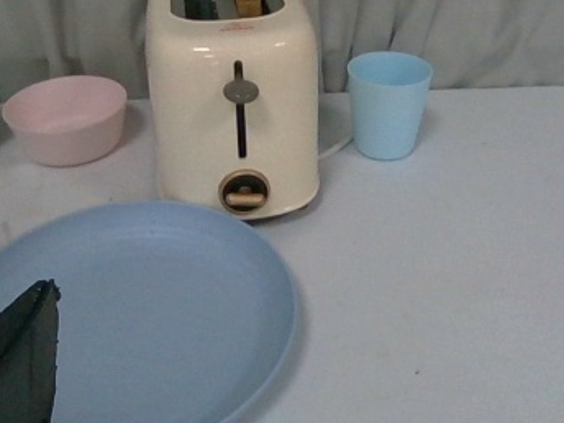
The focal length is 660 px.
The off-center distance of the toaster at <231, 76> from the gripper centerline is 0.7 inches to the left.
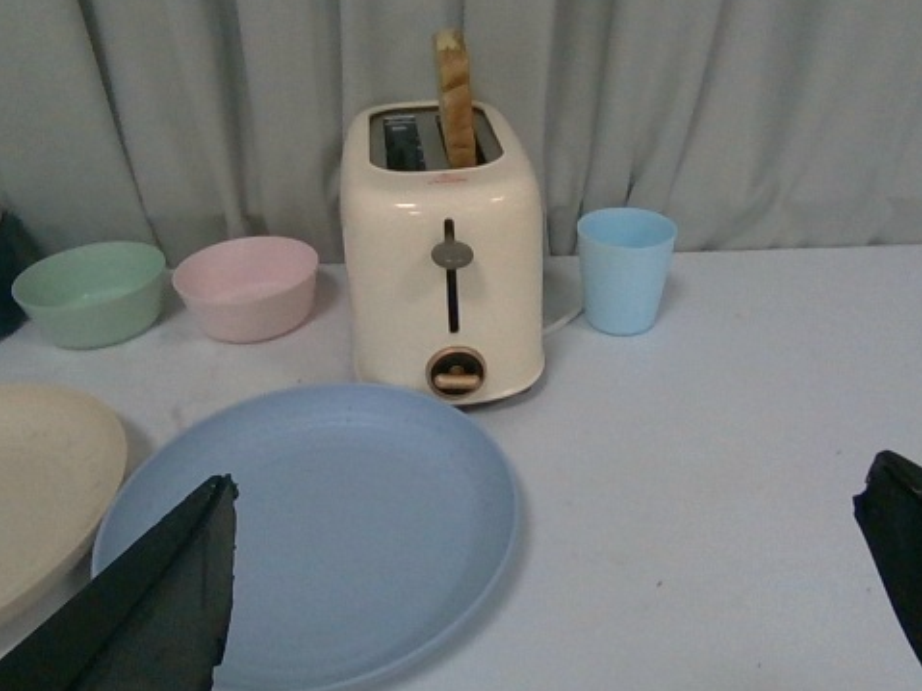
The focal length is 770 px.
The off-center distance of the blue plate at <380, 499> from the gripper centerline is 2.1 inches to the left.
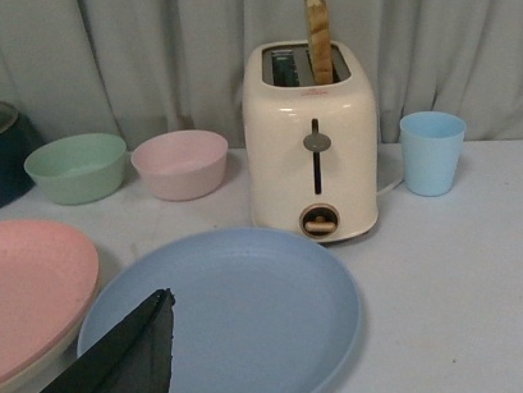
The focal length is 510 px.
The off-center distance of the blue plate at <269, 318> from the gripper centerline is 2.1 inches to the left.
